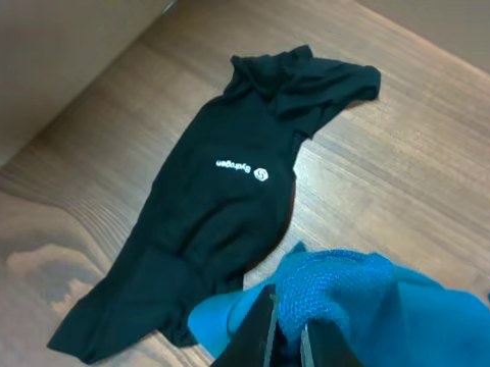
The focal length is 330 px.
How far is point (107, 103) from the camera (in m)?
0.52
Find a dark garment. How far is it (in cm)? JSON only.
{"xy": [208, 228], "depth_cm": 42.4}
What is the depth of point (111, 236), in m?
0.45
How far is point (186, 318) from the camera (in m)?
0.41
